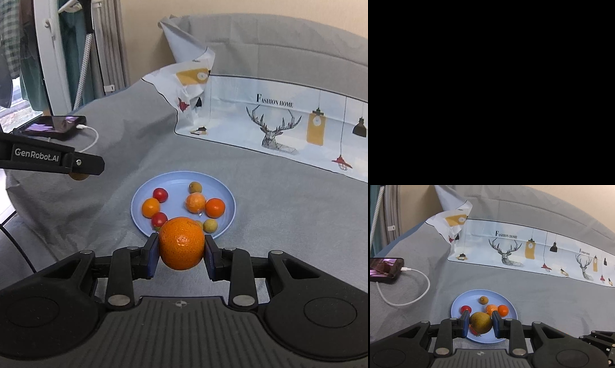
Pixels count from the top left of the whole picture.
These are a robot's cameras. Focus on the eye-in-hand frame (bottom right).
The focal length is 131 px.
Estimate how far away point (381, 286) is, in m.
0.201
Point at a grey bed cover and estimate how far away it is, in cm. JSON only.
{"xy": [555, 301], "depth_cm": 48.6}
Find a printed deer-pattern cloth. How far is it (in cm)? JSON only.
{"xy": [529, 252], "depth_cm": 72.0}
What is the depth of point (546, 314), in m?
0.426
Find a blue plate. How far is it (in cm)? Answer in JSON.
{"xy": [457, 305], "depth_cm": 38.2}
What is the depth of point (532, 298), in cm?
48.6
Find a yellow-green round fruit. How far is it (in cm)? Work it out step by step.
Position in the image: (481, 322)
Endpoints: (473, 329), (488, 315)
Apparent span = √((488 - 473)² + (329 - 315)²) = 21 px
Actual span ≈ 2.1 cm
Distance = focal length × actual span / apparent span = 131 × 2.1 / 21 = 13.1 cm
